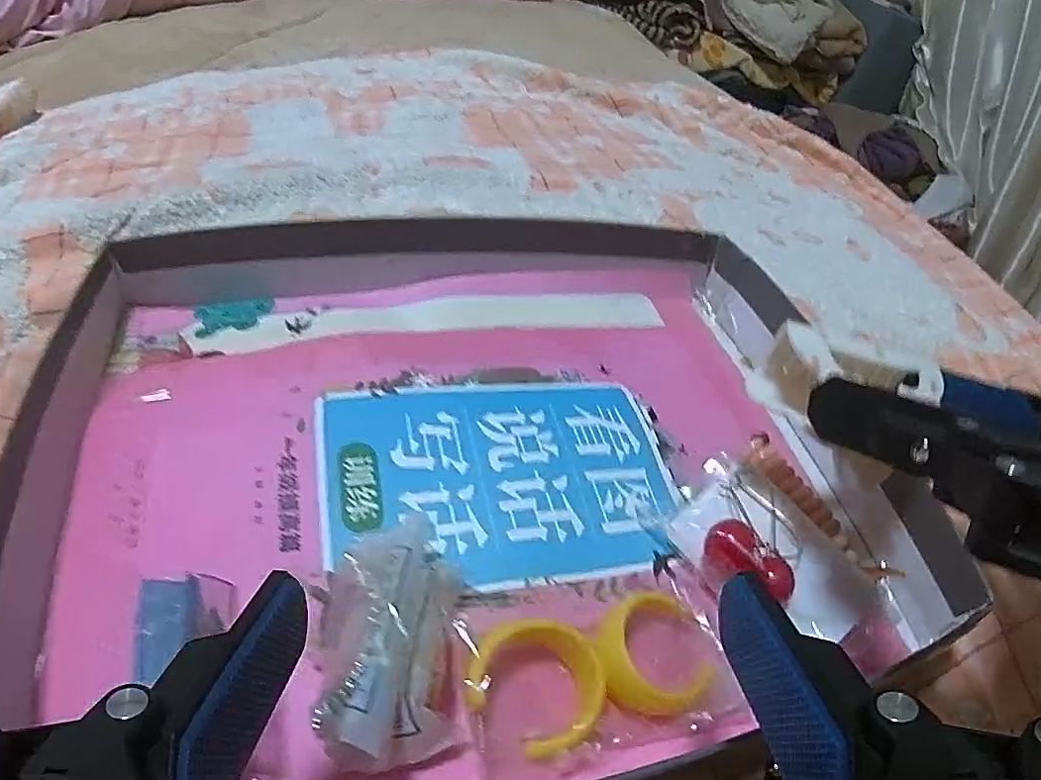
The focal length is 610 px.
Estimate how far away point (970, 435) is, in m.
0.107
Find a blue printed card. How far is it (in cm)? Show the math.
Pixel: (535, 484)
Endpoints: (319, 493), (670, 481)
Apparent size = √((670 - 319)² + (493 - 481)²) = 351 px
Physical size ≈ 12.3 cm
Distance from the camera = focal length × physical size / apparent size = 610 × 12.3 / 351 = 21.4 cm
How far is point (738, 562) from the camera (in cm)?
17.6
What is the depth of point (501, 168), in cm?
40.0
